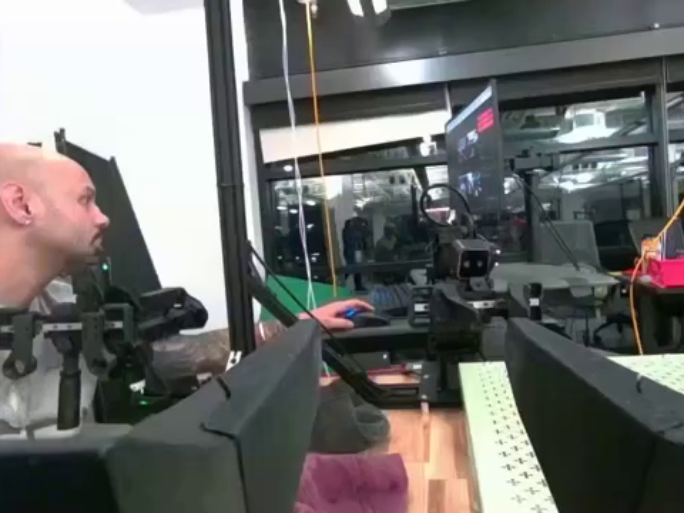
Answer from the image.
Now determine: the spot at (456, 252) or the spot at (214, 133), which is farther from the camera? the spot at (214, 133)
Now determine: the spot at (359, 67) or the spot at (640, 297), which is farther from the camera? the spot at (359, 67)
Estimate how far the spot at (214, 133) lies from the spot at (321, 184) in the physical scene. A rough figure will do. 280 cm
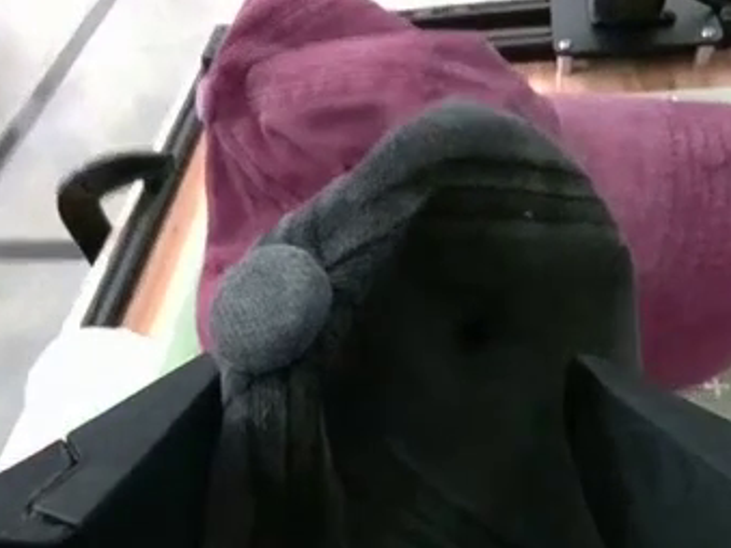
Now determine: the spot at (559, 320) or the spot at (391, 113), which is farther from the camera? the spot at (391, 113)
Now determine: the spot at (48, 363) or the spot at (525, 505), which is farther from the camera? the spot at (48, 363)
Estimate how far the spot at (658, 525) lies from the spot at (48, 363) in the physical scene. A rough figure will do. 26 cm
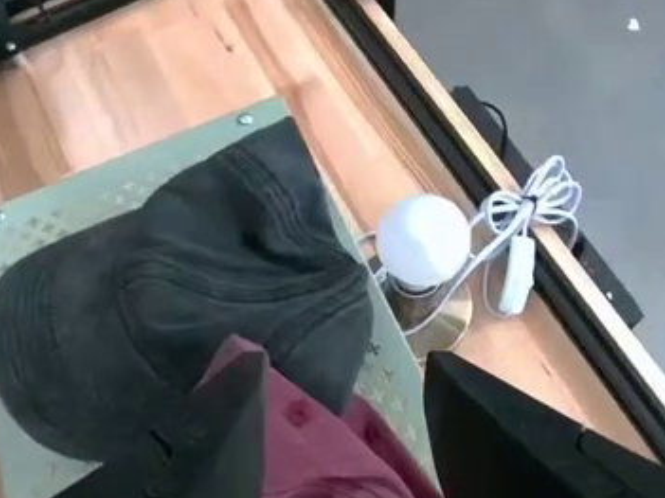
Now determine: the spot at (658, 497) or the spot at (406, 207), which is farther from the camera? the spot at (406, 207)
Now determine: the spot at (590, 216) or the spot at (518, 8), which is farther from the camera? the spot at (518, 8)
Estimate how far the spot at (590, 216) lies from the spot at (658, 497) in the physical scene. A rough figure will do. 148 cm
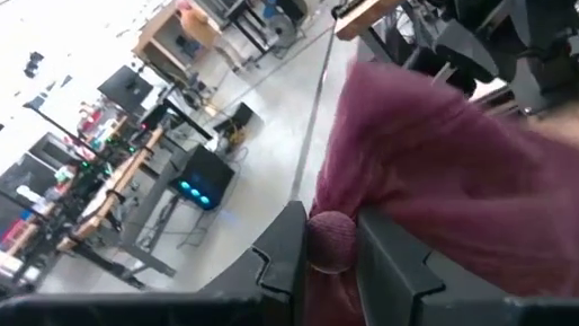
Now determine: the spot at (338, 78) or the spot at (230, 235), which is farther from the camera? the spot at (338, 78)
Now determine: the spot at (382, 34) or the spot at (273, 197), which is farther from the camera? the spot at (273, 197)
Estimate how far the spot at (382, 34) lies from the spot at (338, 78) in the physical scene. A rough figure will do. 168 cm
